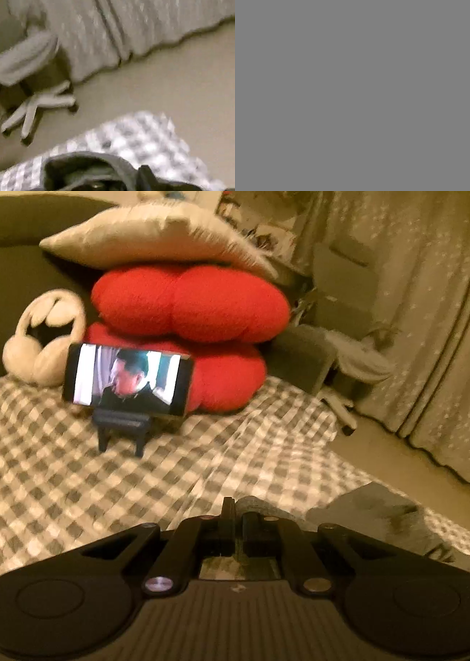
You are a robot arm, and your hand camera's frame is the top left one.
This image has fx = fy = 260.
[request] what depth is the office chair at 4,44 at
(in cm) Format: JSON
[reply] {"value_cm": 157.1}
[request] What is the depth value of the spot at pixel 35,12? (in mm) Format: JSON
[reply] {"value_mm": 1685}
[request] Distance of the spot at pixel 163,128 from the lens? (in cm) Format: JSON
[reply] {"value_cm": 41.1}
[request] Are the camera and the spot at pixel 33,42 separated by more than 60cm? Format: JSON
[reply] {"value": true}
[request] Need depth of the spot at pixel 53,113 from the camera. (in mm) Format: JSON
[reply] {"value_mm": 1607}
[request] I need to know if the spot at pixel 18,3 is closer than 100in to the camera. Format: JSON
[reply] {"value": true}
